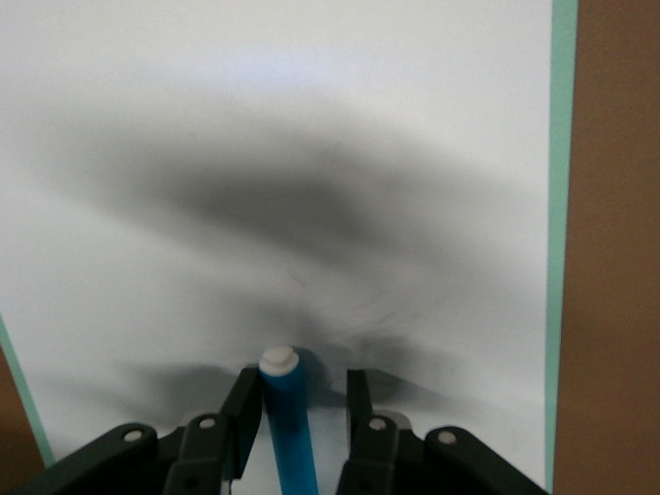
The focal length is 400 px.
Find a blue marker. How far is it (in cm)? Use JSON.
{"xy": [281, 368], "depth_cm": 14.8}
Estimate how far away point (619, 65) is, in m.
0.137
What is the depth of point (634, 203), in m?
0.150
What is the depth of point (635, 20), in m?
0.134
